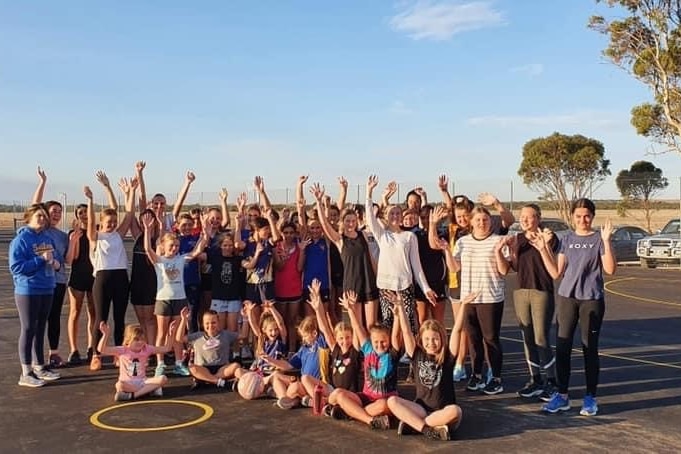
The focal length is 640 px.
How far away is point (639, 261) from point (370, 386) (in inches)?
828

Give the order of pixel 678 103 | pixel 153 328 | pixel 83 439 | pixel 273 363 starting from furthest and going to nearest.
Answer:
pixel 678 103
pixel 153 328
pixel 273 363
pixel 83 439

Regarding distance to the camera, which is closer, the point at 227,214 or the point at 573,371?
the point at 573,371

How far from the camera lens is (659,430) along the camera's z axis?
17.9ft

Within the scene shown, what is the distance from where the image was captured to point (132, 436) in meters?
5.39

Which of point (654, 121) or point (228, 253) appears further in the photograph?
point (654, 121)

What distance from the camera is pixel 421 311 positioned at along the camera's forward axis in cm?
722

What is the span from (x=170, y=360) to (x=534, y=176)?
35086mm

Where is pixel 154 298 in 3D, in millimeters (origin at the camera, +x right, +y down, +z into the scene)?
(-2259, 868, 7758)

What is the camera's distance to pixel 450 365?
555cm

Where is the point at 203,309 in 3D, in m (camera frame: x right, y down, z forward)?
(-1.82, 1.10, 8.50)

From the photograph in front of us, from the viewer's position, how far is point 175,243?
296 inches

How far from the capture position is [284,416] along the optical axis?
19.5ft

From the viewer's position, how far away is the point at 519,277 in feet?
21.1

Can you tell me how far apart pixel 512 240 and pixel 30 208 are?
17.5ft

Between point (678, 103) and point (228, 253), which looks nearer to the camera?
point (228, 253)

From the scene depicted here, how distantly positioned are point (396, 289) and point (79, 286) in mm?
4044

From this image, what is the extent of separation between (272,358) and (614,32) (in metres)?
24.7

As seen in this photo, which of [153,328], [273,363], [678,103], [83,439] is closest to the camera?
[83,439]

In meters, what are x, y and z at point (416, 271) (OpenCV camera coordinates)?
(0.83, 0.48, 6.95)

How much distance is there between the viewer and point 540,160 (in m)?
38.8

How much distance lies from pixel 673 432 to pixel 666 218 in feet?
125

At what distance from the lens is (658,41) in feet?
83.2
